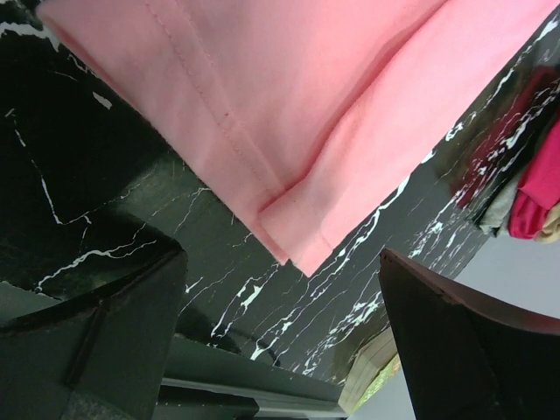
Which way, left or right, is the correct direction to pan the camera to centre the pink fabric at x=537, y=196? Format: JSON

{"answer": "right"}

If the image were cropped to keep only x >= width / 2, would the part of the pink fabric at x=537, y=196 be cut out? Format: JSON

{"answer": "no"}

